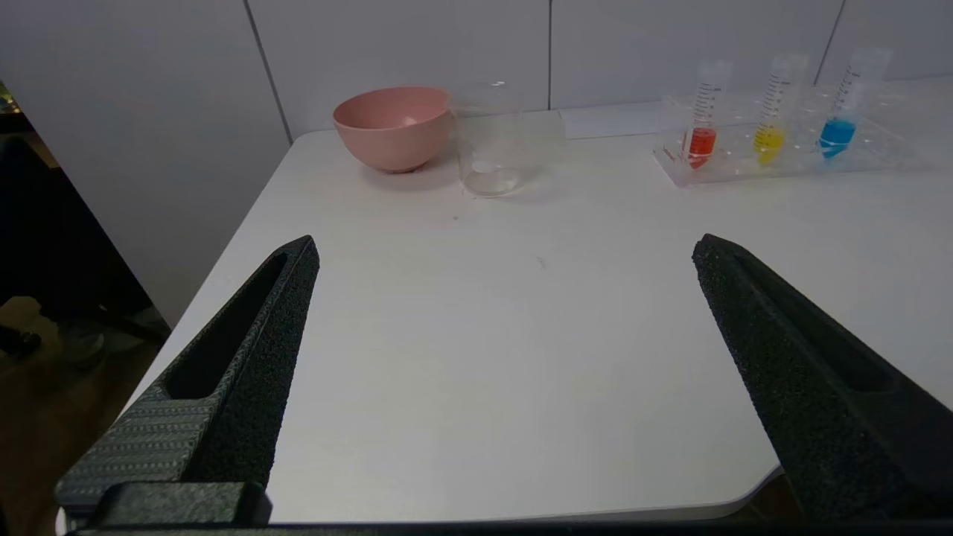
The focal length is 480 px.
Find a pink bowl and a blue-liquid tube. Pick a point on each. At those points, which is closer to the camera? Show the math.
Pink bowl: at (389, 140), depth ~ 53.7 cm
Blue-liquid tube: at (872, 58), depth ~ 45.4 cm
Compare the depths: 45.4 < 53.7
Closer to the camera: blue-liquid tube
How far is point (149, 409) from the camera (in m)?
0.071
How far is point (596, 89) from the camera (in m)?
0.710
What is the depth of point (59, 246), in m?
1.013
